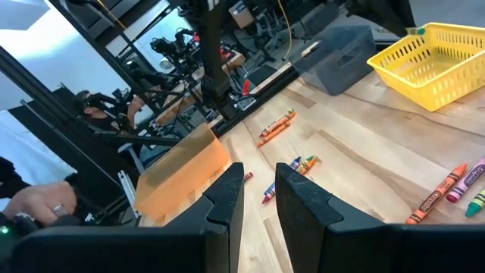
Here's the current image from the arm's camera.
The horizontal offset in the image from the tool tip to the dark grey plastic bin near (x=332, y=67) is 6.5 inches right.
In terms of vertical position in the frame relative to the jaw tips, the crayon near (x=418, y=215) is further down.
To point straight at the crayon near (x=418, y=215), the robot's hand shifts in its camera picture down.
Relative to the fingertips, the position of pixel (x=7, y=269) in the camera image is lower.
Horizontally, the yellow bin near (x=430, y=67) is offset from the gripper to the right.
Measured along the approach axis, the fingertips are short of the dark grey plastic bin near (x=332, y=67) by 16.2 inches.
